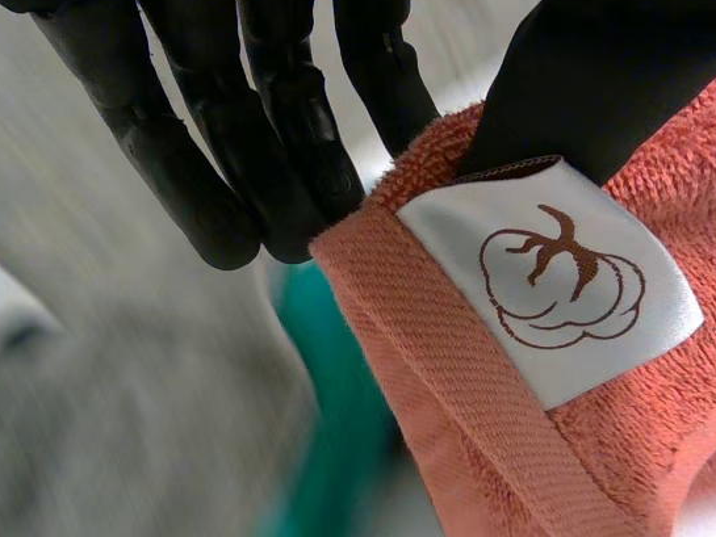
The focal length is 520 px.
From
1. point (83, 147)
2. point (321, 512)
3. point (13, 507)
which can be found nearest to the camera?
point (321, 512)

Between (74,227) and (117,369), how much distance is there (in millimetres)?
285

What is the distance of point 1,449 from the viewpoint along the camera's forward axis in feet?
1.04

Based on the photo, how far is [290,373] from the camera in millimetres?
272

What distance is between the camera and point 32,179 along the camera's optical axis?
20.43 inches

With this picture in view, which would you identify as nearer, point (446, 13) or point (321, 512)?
point (321, 512)

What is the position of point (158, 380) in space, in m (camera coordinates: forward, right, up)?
(0.316, -0.123, -0.069)

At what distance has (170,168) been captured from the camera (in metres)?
0.12

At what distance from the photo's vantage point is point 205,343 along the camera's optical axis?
30.3cm

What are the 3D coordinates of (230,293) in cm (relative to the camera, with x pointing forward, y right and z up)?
(32.0, -7.9, -1.6)

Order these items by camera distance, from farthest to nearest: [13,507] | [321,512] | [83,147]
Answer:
1. [83,147]
2. [13,507]
3. [321,512]

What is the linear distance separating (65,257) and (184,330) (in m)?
0.33

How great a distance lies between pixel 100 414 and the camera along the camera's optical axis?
32.6 centimetres

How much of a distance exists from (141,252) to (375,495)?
0.43 m

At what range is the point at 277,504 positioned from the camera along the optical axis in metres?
0.23

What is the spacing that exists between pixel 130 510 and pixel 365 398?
13.5 cm

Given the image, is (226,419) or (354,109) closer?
(226,419)

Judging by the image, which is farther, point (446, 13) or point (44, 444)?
point (446, 13)

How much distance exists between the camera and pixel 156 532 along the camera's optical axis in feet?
0.80

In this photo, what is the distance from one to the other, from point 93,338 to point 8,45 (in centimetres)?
29.9

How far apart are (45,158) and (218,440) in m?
0.40

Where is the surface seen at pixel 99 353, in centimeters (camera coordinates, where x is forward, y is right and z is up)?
(34.7, -17.6, -5.8)

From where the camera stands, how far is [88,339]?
0.36m
